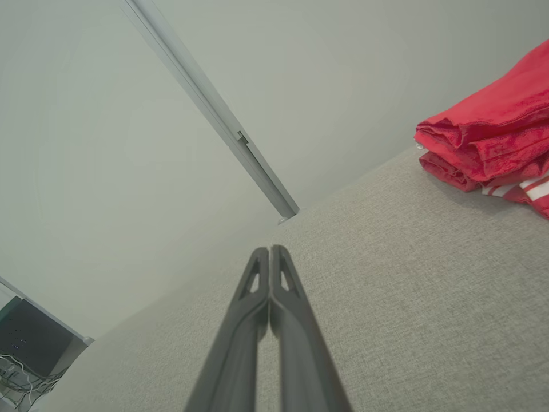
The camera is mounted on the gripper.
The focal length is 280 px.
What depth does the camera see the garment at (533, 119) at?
around 0.202 m

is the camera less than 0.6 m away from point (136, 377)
yep

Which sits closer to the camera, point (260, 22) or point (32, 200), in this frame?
point (260, 22)

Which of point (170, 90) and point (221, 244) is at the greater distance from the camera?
point (221, 244)

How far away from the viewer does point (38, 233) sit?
around 0.869 m

